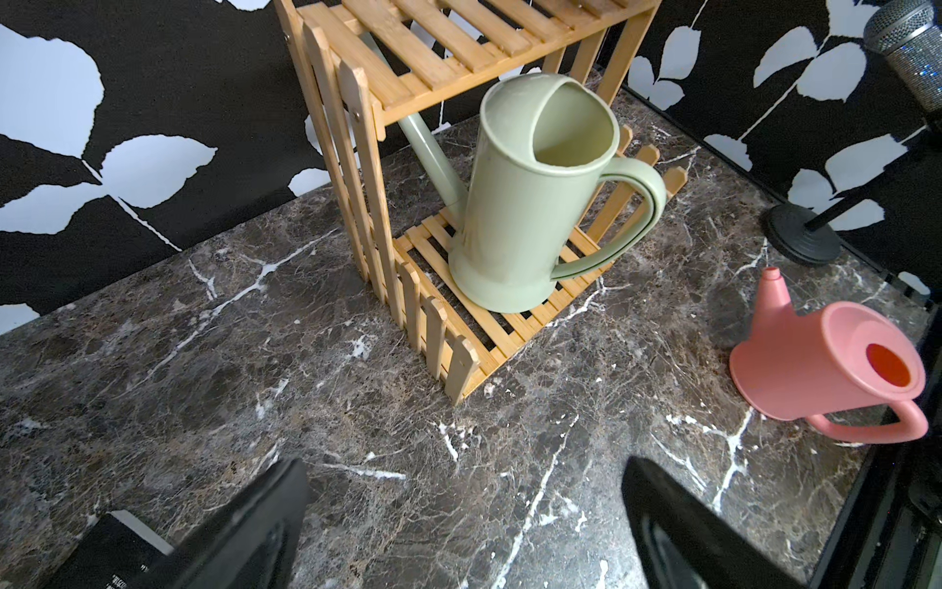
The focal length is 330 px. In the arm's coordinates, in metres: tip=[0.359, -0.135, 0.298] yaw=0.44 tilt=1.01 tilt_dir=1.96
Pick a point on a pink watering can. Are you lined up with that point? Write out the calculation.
Pink watering can: pixel (829, 361)
Where the gripper would land if lowered vertically: (441, 490)
Gap right in the picture ≈ 0.369 m
Gap up in the picture ≈ 0.097 m
Picture right, in the arm's axes = (cos(yaw), sin(yaw)) = (cos(0.44), sin(0.44)) = (0.905, 0.426)
Picture up, in the arm's axes = (-sin(yaw), cos(yaw)) = (-0.426, 0.905)
Move = gap right * picture right + gap up * picture up = 0.369 * (0.905, 0.426) + 0.097 * (-0.426, 0.905) = (0.293, 0.245) m
Goal = tip + move = (0.359, -0.135) + (0.293, 0.245) = (0.652, 0.110) m
Length of the move = sqrt(0.293^2 + 0.245^2) = 0.382 m
Lined up (within 0.02 m)? 0.382 >= 0.02, so no
